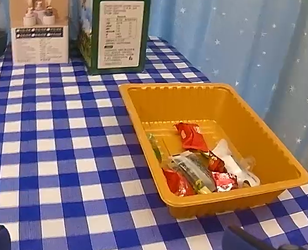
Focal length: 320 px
### Which is the more faraway one, the orange tray seen at (278, 152) or the green box seen at (115, 22)?
The green box.

### Which is the more faraway one, the white box seen at (39, 22) or the red packet seen at (191, 135)?
The white box.

### Which is the more faraway one, the spot at pixel (253, 8) or the spot at pixel (63, 156)?
The spot at pixel (253, 8).

### Which is the more faraway one, the spot at pixel (136, 185) or the spot at pixel (12, 85)?
The spot at pixel (12, 85).

